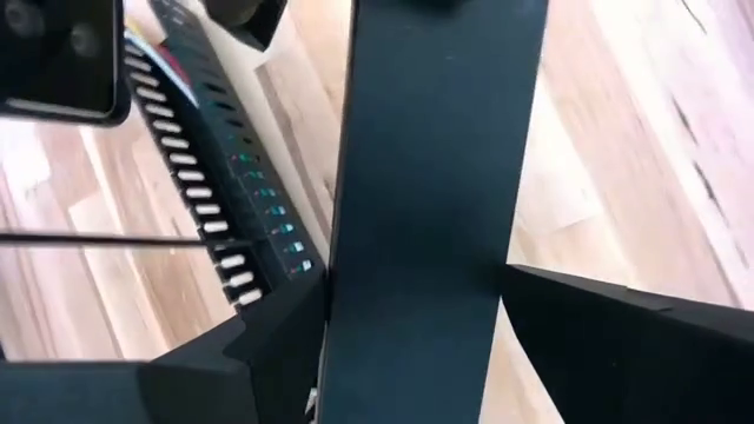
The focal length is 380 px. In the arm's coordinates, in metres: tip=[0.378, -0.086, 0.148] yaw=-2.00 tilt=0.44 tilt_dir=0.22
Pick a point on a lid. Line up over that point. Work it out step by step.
Lid: pixel (430, 187)
Where the gripper would land: (415, 278)
Error right in the picture ≈ 0.005 m
Error up in the picture ≈ 0.025 m
Picture right, in the arm's axes = (cos(yaw), sin(yaw)) = (cos(-2.00), sin(-2.00)) = (-0.416, -0.909)
Picture up, in the arm's axes = (-sin(yaw), cos(yaw)) = (0.909, -0.416)
Move = error right × picture right + error up × picture up = 0.005 × (-0.416, -0.909) + 0.025 × (0.909, -0.416) = (0.021, -0.015) m
Target = tip + move = (0.378, -0.086) + (0.021, -0.015) = (0.399, -0.101) m
Distance to move = √(0.021² + (-0.015)²) = 0.026 m
Lined up before the move (within 0.02 m)? 0.026 ≥ 0.02, so no
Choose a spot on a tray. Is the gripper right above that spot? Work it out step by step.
Tray: pixel (218, 201)
Where the gripper would land: (415, 278)
Error right in the picture ≈ -0.174 m
Error up in the picture ≈ 0.024 m
Picture right, in the arm's axes = (cos(yaw), sin(yaw)) = (cos(-2.00), sin(-2.00)) = (-0.416, -0.909)
Picture up, in the arm's axes = (-sin(yaw), cos(yaw)) = (0.909, -0.416)
Move = error right × picture right + error up × picture up = -0.174 × (-0.416, -0.909) + 0.024 × (0.909, -0.416) = (0.094, 0.148) m
Target = tip + move = (0.378, -0.086) + (0.094, 0.148) = (0.472, 0.062) m
Distance to move = √(0.094² + 0.148²) = 0.175 m
Lined up (within 0.02 m)? 0.175 ≥ 0.02, so no
